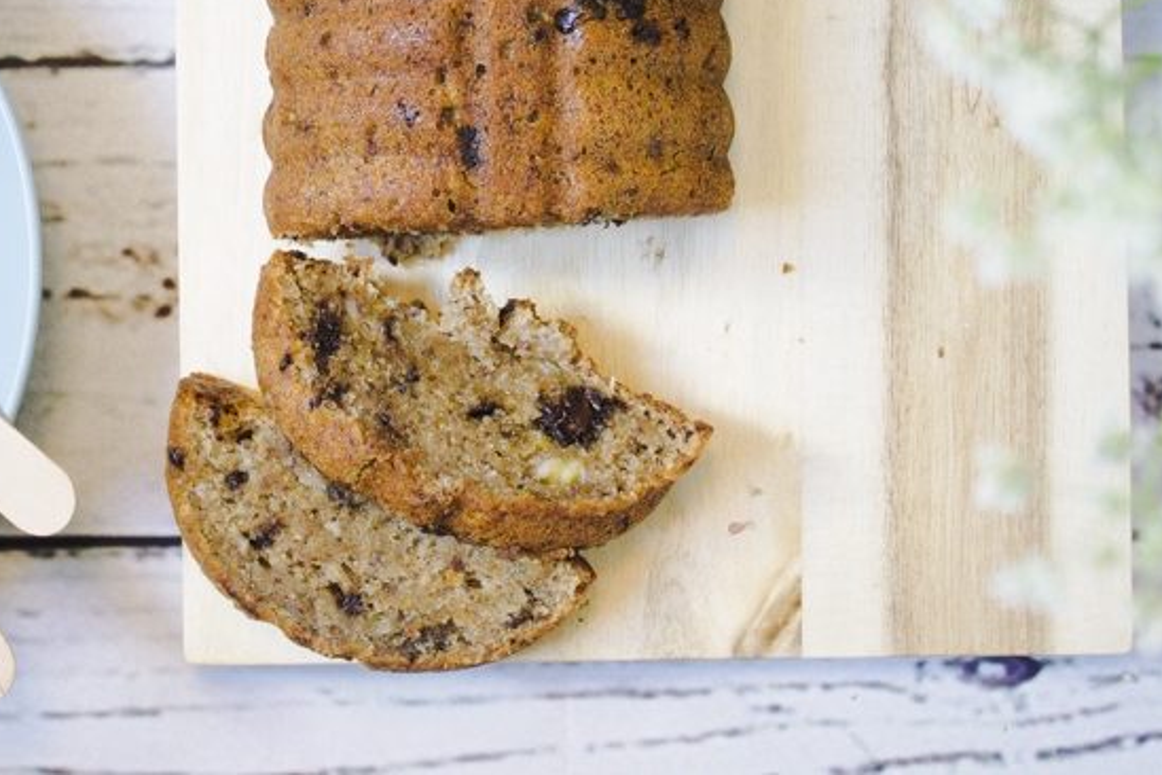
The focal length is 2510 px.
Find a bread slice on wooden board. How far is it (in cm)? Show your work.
Pixel: (462, 409)
Edges: (255, 325), (665, 490)
Span in pixels = √((665 - 255)² + (490 - 325)²) = 442 px
True span ≈ 10.6 cm
Distance = focal length × true span / span in pixels = 2510 × 10.6 / 442 = 60.2 cm
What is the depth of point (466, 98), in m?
0.582
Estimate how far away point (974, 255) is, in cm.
61.6
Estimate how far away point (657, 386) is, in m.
0.620
